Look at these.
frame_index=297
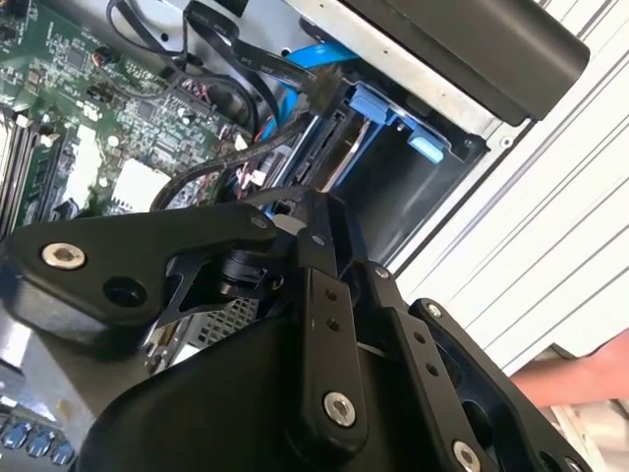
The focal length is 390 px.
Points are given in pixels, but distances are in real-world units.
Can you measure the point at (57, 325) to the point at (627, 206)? I'd say 413 millimetres.
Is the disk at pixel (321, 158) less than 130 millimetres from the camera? No.
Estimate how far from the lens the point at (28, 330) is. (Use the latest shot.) 64 millimetres.
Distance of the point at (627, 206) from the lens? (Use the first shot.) I'd estimate 331 millimetres.
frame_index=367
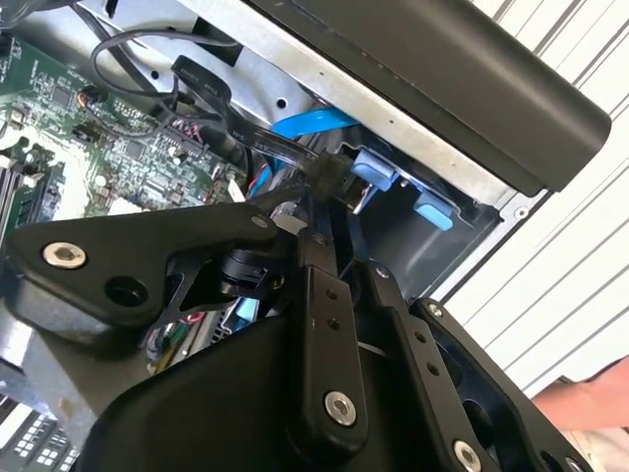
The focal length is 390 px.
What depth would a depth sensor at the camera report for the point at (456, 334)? Around 110 millimetres.
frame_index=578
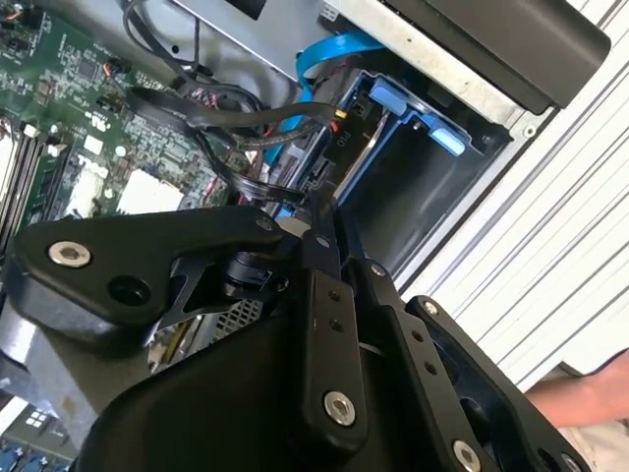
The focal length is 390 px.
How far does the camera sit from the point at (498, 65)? Roughly 149 millimetres from the viewpoint.
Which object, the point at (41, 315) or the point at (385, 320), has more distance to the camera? The point at (385, 320) is more distant.
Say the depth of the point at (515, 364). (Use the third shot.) Looks like 408 millimetres.
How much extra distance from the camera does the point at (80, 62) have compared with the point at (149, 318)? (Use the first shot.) Roughly 230 millimetres farther from the camera.
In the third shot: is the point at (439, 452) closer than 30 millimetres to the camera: No.
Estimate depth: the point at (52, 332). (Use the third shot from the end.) 65 millimetres or so.
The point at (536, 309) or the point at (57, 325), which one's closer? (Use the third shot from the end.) The point at (57, 325) is the nearer one.
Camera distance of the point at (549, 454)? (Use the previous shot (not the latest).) I'd estimate 79 millimetres.
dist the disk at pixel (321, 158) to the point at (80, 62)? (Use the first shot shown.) Best guess: 234 millimetres.
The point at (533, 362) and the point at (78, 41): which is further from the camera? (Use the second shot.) The point at (533, 362) is the farther one.
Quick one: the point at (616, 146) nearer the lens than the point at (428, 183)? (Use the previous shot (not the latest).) No.
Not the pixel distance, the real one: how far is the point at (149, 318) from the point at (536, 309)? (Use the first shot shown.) My estimate is 416 millimetres.
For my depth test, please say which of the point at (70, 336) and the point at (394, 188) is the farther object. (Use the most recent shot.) The point at (394, 188), it's more distant.
